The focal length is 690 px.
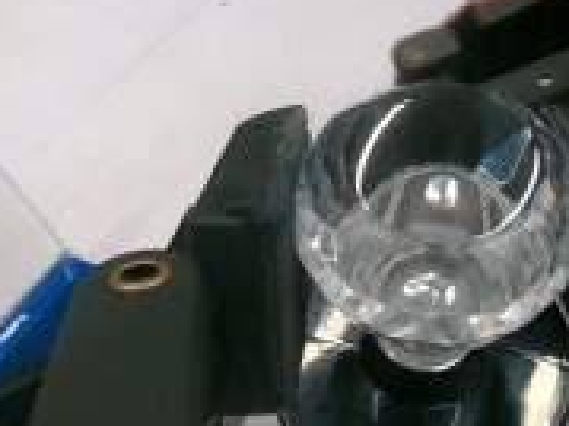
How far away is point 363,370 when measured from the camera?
4.08 inches

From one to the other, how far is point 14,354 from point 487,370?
197 mm

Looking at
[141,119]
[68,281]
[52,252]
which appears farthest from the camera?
[141,119]

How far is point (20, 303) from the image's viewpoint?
0.267 meters

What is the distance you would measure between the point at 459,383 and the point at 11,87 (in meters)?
0.351

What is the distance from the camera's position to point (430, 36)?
6.46 inches

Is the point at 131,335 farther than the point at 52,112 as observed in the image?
No

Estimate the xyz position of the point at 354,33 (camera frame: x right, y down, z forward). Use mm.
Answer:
(44, -109, 419)

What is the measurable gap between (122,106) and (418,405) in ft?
1.006

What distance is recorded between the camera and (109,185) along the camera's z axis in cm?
33.4

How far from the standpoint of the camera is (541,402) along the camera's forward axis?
0.323 ft

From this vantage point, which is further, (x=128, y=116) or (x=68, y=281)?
(x=128, y=116)

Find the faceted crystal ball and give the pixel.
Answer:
(440, 224)

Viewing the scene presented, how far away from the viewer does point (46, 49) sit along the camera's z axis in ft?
1.371

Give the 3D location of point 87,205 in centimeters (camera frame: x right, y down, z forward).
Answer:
(-8.6, -0.4, 32.6)

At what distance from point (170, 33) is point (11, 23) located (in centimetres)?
9.4

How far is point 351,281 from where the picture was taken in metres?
0.084

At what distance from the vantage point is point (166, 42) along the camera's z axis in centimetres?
41.8
